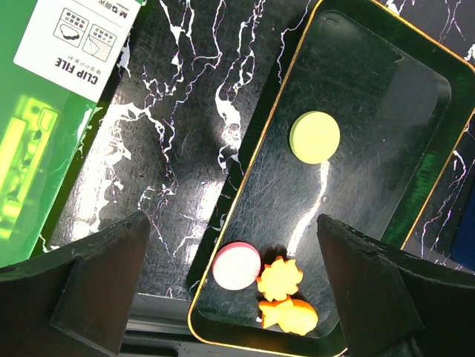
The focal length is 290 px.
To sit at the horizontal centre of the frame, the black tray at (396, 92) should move left.
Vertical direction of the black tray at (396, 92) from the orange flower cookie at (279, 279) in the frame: up
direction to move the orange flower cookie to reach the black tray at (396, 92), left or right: right
